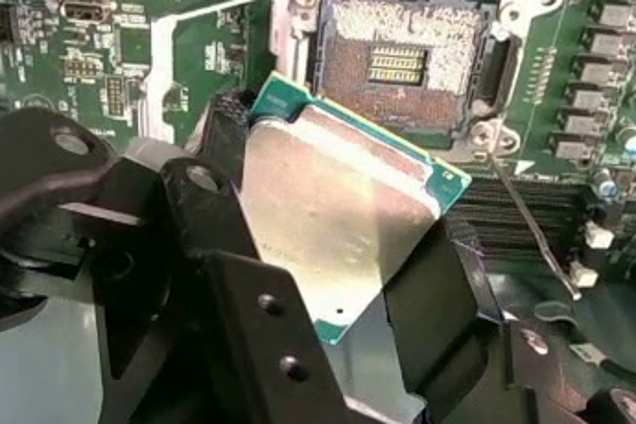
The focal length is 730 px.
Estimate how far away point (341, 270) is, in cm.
15.7
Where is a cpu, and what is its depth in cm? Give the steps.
Location: (349, 196)
Edge pixels: (249, 133), (402, 263)
Span in the image = √((402 − 249)² + (263 − 133)²) = 201 px
Actual span ≈ 4.3 cm
Distance = focal length × actual span / span in the image = 730 × 4.3 / 201 = 15.6 cm
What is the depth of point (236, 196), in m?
0.116
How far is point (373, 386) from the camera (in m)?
0.259
